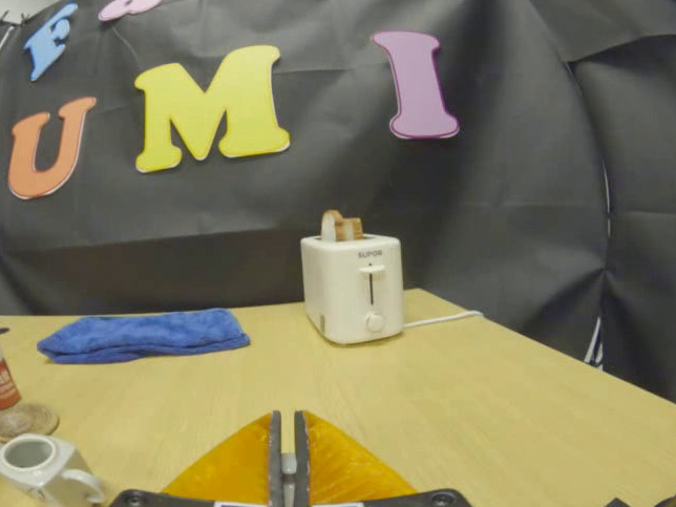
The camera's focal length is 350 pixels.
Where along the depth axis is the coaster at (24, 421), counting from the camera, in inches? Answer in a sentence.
The distance from the camera to the coaster at (24, 421) is 8.0 inches.
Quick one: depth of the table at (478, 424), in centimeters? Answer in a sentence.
Measured from the camera, the table at (478, 424) is 26.3 centimeters away.
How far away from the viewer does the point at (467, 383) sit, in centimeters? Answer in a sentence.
From the viewpoint of this photo, the point at (467, 383) is 35.2 centimeters away.
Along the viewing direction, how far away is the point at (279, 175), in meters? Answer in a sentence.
The depth of the point at (279, 175) is 0.734 meters.
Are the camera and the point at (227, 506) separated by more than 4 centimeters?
yes
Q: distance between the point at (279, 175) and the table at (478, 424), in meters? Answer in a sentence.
Between the point at (279, 175) and the table at (478, 424), the distance is 0.649 meters.
